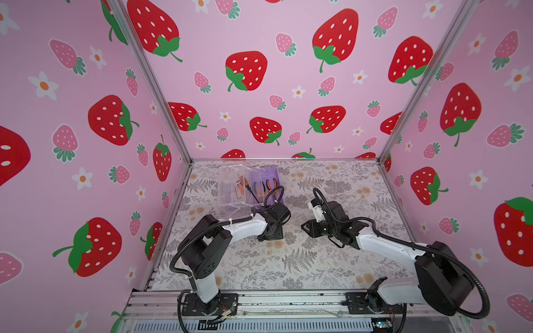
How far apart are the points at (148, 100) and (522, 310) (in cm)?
149.1
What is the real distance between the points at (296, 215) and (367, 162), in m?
0.59
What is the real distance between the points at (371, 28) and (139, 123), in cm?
97.9
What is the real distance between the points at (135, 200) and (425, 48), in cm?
132.1
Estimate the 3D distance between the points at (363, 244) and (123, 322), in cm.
87.9
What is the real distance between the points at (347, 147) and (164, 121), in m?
1.01
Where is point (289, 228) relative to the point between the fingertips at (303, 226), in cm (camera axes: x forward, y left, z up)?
8.1, 5.8, -3.1
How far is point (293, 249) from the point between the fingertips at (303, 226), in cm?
11.7
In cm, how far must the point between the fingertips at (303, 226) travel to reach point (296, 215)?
13.0
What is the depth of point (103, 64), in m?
0.66
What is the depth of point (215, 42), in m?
0.81
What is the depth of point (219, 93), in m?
0.96
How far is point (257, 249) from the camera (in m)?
0.89
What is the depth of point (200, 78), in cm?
90.4
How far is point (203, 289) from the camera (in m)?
0.58
